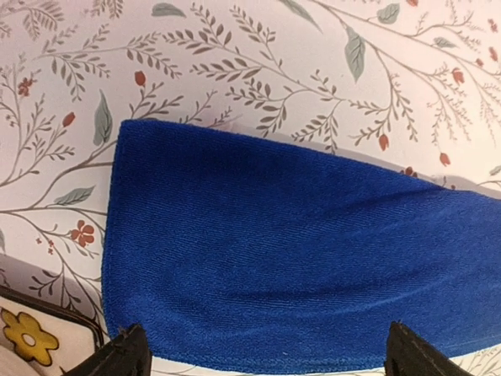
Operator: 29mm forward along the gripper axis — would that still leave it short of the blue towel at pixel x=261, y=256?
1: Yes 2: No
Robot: 1
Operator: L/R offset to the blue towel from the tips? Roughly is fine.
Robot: Left: 4mm.
